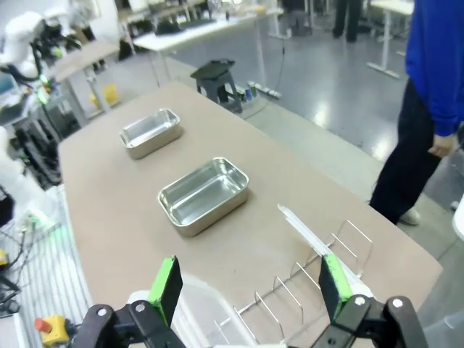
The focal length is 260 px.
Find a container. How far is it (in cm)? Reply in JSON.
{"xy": [204, 196], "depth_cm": 61.8}
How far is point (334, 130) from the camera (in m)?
2.101
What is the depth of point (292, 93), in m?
2.620
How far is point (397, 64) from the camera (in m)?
2.845
